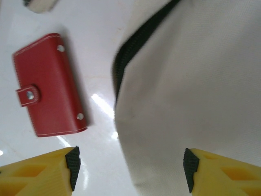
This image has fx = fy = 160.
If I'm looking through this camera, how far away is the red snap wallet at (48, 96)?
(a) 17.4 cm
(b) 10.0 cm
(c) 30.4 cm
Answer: a
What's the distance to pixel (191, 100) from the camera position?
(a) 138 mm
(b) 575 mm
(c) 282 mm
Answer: a
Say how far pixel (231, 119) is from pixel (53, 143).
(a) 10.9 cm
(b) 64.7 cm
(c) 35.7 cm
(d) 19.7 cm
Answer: d
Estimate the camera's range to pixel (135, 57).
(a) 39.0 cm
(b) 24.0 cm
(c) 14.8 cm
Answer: c
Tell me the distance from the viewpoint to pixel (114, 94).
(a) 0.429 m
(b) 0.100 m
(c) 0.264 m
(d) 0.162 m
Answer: d
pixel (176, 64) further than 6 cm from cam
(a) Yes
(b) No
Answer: a
